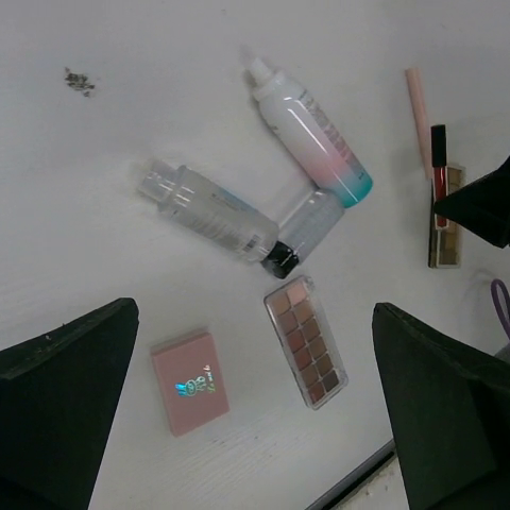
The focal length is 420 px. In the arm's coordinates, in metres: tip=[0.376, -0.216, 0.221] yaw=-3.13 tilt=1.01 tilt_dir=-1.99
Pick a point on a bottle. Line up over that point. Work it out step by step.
Bottle: at (289, 111)
Where the gripper would land: (114, 281)
Error right in the image: about 0.127 m
Error up in the image: about 0.141 m
Image right, in the arm's axes = (cos(yaw), sin(yaw)) = (cos(-3.13), sin(-3.13)) = (-1.000, -0.012)
Image up, in the arm's axes = (-sin(yaw), cos(yaw)) = (0.012, -1.000)
Move = error right * image right + error up * image up = 0.127 * (-1.000, -0.012) + 0.141 * (0.012, -1.000) = (-0.125, -0.143) m
New position = tip + move = (0.376, -0.216) + (-0.125, -0.143) = (0.251, -0.359) m
Length of the move = sqrt((-0.125)^2 + (-0.143)^2) = 0.190 m
Lined up before moving (within 0.02 m)? 0.190 >= 0.02, so no
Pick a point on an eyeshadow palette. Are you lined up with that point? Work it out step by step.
Eyeshadow palette: at (294, 308)
Where the gripper would land: (114, 281)
Error right in the image: about 0.166 m
Error up in the image: about -0.029 m
Image right, in the arm's axes = (cos(yaw), sin(yaw)) = (cos(-3.13), sin(-3.13)) = (-1.000, -0.012)
Image up, in the arm's axes = (-sin(yaw), cos(yaw)) = (0.012, -1.000)
Move = error right * image right + error up * image up = 0.166 * (-1.000, -0.012) + (-0.029) * (0.012, -1.000) = (-0.166, 0.027) m
New position = tip + move = (0.376, -0.216) + (-0.166, 0.027) = (0.210, -0.189) m
Length of the move = sqrt((-0.166)^2 + 0.027^2) = 0.168 m
Lined up (within 0.02 m)? 0.168 >= 0.02, so no
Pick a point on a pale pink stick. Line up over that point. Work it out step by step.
Pale pink stick: at (412, 73)
Where the gripper would land: (114, 281)
Error right in the image: about 0.315 m
Error up in the image: about 0.228 m
Image right, in the arm's axes = (cos(yaw), sin(yaw)) = (cos(-3.13), sin(-3.13)) = (-1.000, -0.012)
Image up, in the arm's axes = (-sin(yaw), cos(yaw)) = (0.012, -1.000)
Move = error right * image right + error up * image up = 0.315 * (-1.000, -0.012) + 0.228 * (0.012, -1.000) = (-0.312, -0.232) m
New position = tip + move = (0.376, -0.216) + (-0.312, -0.232) = (0.064, -0.448) m
Length of the move = sqrt((-0.312)^2 + (-0.232)^2) = 0.389 m
Lined up before moving (within 0.02 m)? 0.389 >= 0.02, so no
